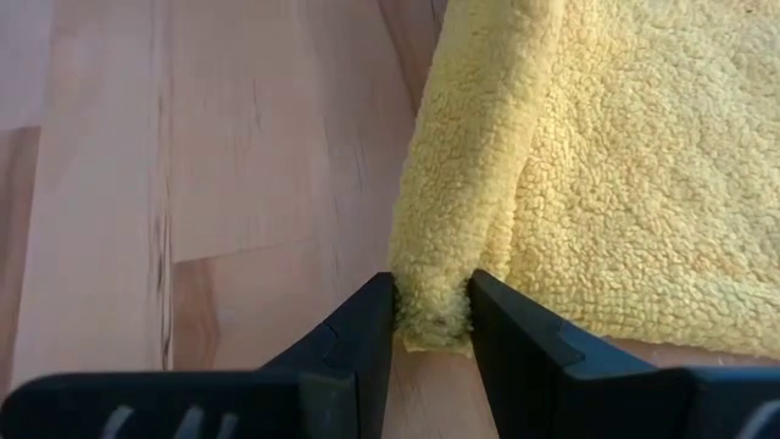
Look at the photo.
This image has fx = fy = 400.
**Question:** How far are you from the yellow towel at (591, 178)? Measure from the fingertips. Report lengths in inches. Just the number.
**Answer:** 2.5

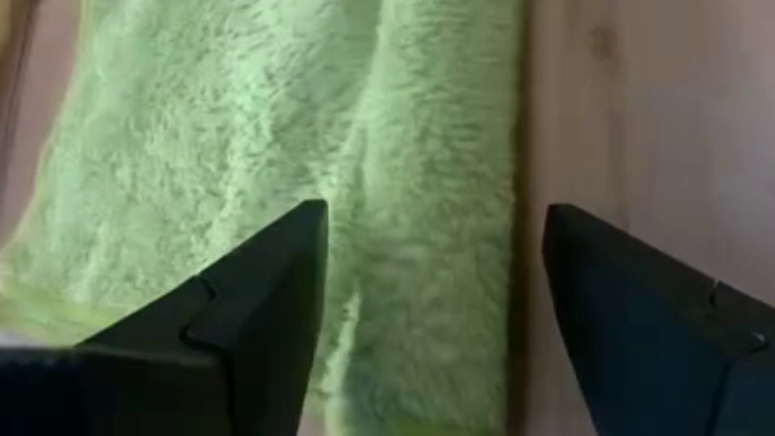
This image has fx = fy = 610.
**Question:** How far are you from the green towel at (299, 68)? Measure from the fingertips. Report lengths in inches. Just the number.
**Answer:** 2.4

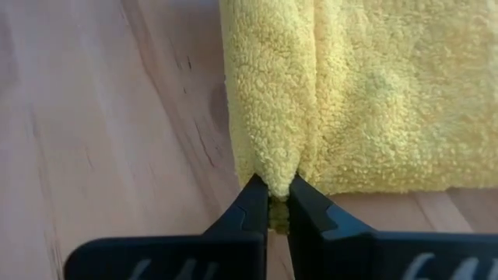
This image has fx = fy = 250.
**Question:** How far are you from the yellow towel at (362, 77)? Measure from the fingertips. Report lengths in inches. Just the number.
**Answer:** 2.7

